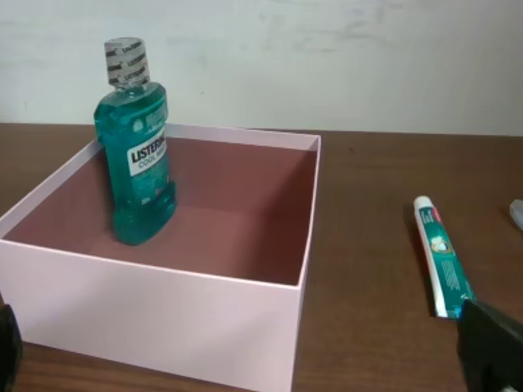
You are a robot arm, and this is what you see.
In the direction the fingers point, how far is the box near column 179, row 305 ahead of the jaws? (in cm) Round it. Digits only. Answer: 12
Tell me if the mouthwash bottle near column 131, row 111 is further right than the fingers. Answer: no
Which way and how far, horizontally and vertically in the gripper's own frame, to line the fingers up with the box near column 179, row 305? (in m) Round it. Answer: left 0.03, then down 0.10
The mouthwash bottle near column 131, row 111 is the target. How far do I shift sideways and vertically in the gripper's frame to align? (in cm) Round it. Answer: left 8, then down 3
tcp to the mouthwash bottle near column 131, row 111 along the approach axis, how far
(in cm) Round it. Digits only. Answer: 25
